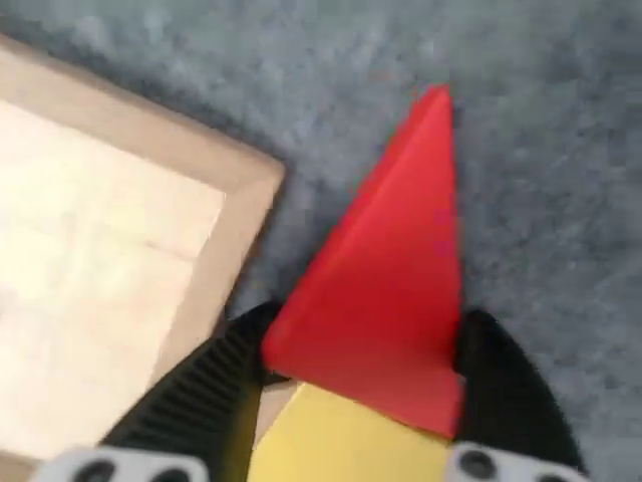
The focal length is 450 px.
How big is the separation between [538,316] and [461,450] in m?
0.055

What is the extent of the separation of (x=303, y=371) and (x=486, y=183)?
0.198 ft

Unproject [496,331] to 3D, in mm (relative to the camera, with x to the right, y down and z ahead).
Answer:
(40, 22, 109)

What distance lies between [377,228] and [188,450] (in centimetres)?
5.4

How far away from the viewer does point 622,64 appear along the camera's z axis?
9.3 cm

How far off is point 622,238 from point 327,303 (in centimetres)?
7.2

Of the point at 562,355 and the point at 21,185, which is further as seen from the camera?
the point at 562,355

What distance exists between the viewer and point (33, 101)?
0.086 meters

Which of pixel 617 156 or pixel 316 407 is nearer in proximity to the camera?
pixel 617 156

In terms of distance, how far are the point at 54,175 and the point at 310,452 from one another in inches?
3.78

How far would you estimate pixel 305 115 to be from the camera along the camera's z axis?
0.315 feet

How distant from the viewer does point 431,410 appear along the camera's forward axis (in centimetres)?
11.9

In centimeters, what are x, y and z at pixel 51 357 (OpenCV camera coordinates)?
(-7.2, 3.0, 11.7)

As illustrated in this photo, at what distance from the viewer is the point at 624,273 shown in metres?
0.112

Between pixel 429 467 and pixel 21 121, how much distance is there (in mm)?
134

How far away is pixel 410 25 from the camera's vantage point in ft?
0.293

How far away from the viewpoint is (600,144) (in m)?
0.099

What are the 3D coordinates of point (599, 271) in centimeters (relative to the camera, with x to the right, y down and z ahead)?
(6.6, 0.7, 11.2)

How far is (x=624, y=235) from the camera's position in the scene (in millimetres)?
108

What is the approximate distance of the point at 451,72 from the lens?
0.093 m
